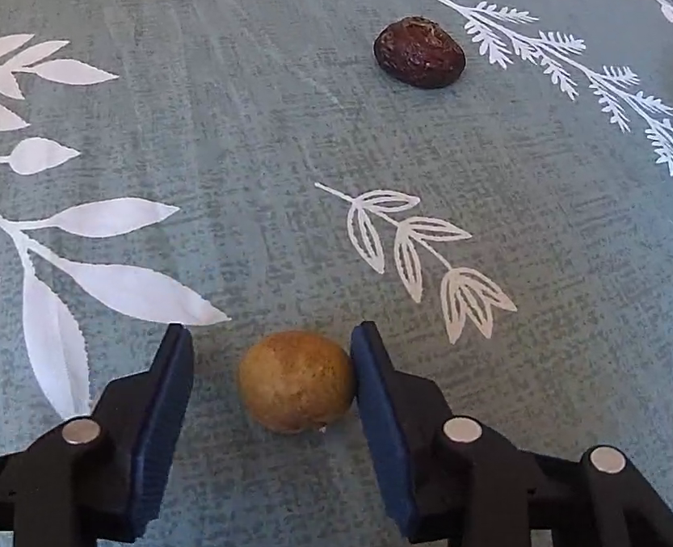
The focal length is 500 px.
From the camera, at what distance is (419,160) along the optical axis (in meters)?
0.184

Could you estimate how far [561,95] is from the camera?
0.225 meters

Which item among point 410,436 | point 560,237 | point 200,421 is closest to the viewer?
point 410,436

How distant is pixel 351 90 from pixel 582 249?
0.115m

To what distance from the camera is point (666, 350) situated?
0.503ft

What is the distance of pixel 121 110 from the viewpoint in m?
0.174

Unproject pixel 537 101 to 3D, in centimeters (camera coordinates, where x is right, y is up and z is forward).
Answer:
(10.0, 8.0, 21.8)

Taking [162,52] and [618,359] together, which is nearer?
[618,359]

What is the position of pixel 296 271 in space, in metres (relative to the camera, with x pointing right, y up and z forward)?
(-0.012, 0.000, 0.150)

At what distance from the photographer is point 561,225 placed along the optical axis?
177mm

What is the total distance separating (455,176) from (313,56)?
0.086m

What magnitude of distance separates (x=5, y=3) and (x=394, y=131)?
0.741 feet

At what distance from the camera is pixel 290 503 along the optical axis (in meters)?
0.113

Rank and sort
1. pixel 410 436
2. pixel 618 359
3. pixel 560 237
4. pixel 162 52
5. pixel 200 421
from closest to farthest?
pixel 410 436 < pixel 200 421 < pixel 618 359 < pixel 560 237 < pixel 162 52

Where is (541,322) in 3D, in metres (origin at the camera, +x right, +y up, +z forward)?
(0.068, -0.017, 0.154)

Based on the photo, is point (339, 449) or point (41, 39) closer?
point (339, 449)

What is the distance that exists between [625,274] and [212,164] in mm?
161

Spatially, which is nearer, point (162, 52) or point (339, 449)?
point (339, 449)

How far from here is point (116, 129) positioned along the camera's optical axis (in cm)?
16.8

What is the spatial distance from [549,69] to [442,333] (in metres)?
0.176

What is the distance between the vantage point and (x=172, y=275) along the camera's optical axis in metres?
0.142

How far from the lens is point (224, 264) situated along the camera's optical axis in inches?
5.78

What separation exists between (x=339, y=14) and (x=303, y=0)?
22 mm
